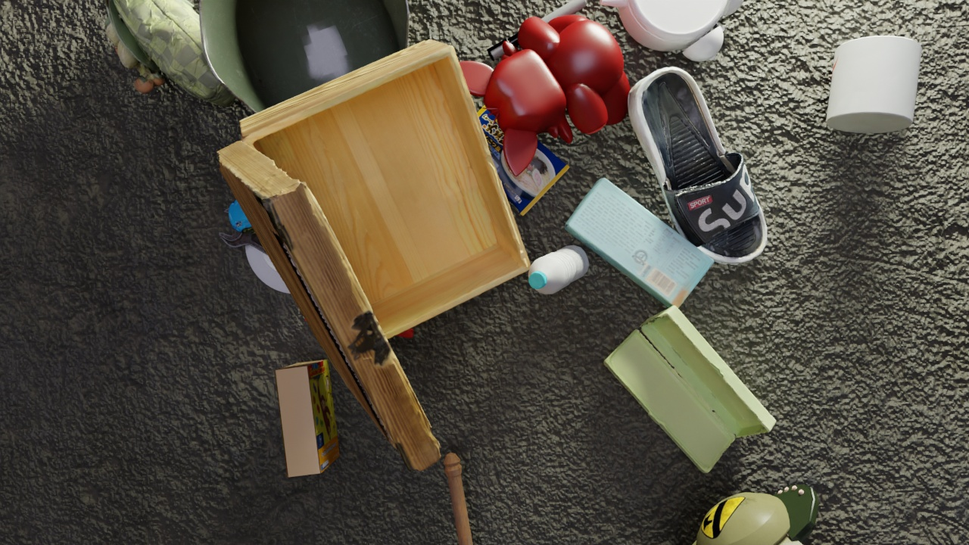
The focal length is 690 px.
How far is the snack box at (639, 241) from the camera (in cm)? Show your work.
Edge pixels: (581, 201), (695, 287)
Physical size across the view ≈ 17.7 cm
Size in pixels = sqrt((695 - 581)^2 + (287 - 201)^2) = 143 px
Distance from the camera = focal length * physical size / size in pixels = 690 * 17.7 / 143 = 85.4 cm
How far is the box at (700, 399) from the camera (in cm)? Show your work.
Edge pixels: (634, 330), (733, 442)
Physical size across the view ≈ 18.0 cm
Size in pixels = sqrt((733 - 634)^2 + (442 - 330)^2) = 149 px
Distance from the camera = focal length * physical size / size in pixels = 690 * 18.0 / 149 = 83.4 cm
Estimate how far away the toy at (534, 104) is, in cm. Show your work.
Edge pixels: (487, 109), (616, 40)
Physical size across the view ≈ 17.5 cm
Size in pixels = sqrt((616 - 487)^2 + (109 - 40)^2) = 146 px
Distance from the camera = focal length * physical size / size in pixels = 690 * 17.5 / 146 = 82.7 cm
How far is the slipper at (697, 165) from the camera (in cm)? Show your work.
Edge pixels: (658, 68), (740, 263)
Physical size across the view ≈ 25.4 cm
Size in pixels = sqrt((740 - 658)^2 + (263 - 68)^2) = 212 px
Distance from the camera = focal length * physical size / size in pixels = 690 * 25.4 / 212 = 82.7 cm
